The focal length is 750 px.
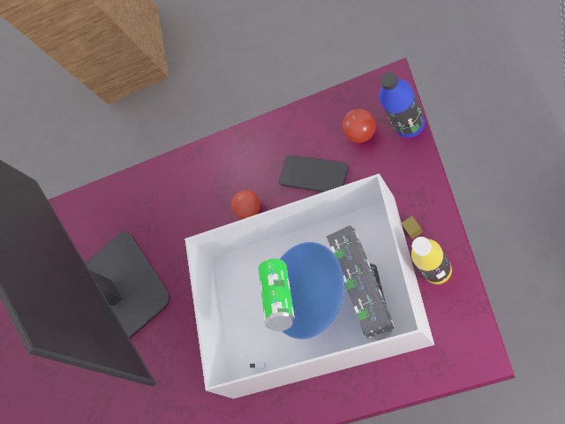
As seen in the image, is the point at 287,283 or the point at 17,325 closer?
the point at 17,325

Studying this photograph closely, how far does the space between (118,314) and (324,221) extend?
485mm

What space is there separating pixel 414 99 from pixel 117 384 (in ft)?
2.722

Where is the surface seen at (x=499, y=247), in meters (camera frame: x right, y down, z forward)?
(0.639, 0.105, 2.200)

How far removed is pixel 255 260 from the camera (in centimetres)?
152.2

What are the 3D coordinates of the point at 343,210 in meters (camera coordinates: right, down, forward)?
(0.121, -0.003, 1.467)

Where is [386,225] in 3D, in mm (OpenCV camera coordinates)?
(201, 26, 1445)

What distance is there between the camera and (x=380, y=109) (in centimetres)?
154.0

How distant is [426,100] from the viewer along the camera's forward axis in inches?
96.51

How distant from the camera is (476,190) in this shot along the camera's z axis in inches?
89.98

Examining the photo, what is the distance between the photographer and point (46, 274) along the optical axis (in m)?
1.316

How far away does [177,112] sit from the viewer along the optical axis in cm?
281.3

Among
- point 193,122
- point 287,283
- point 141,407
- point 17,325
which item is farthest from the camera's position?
point 193,122

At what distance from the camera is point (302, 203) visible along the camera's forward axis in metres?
1.404

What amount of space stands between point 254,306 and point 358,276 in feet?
0.862

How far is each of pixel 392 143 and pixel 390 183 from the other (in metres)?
0.086

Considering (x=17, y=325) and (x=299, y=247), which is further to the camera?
(x=299, y=247)

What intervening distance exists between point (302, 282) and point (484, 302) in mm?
333

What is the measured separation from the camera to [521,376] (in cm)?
205.7

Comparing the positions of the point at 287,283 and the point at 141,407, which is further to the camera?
the point at 141,407

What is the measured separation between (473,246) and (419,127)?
85.4cm

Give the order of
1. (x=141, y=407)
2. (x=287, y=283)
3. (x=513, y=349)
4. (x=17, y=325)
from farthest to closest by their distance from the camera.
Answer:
(x=513, y=349) → (x=141, y=407) → (x=287, y=283) → (x=17, y=325)

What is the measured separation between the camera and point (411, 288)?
1.289 m
